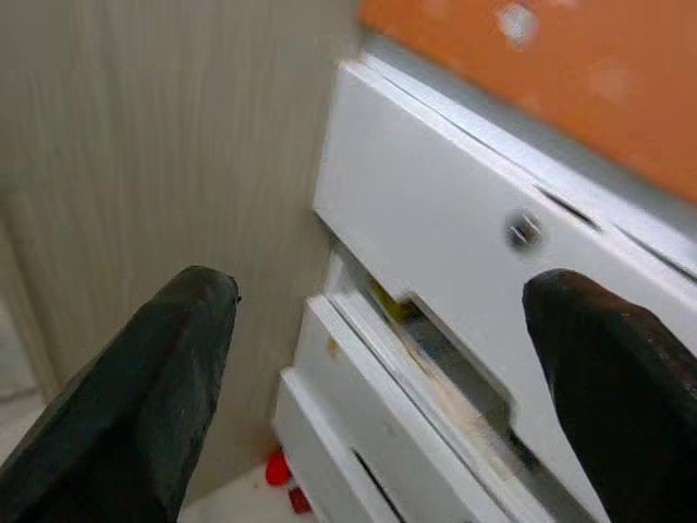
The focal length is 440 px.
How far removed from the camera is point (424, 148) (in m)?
0.319

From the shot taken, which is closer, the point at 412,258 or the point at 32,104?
the point at 32,104

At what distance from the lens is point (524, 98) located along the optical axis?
0.893 ft

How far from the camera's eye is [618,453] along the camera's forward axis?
70mm

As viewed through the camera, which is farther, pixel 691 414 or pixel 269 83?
pixel 269 83

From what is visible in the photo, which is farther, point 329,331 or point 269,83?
point 329,331

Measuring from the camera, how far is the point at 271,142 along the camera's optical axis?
0.364m

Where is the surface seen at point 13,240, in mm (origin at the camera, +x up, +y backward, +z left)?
(13, -293, 226)

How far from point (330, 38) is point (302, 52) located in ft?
0.086

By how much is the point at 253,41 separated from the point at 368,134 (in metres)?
0.113

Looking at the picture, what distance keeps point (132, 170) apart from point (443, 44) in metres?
0.238

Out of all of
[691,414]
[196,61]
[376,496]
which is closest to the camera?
[691,414]

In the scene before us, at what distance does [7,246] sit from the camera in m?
0.294

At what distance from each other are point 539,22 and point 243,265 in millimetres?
319

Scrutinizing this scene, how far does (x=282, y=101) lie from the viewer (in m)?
0.346

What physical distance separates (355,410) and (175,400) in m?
0.484

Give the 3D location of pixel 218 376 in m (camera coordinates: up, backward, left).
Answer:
(-0.023, -0.086, 0.026)

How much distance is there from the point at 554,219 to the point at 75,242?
32.8cm

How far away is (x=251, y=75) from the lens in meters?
0.317

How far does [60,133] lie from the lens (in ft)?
0.879

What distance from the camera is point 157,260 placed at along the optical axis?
372 mm

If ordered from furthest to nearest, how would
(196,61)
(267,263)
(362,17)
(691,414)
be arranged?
(267,263) → (362,17) → (196,61) → (691,414)

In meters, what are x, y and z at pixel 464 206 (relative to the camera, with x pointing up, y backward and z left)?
(0.036, -0.303, -0.081)
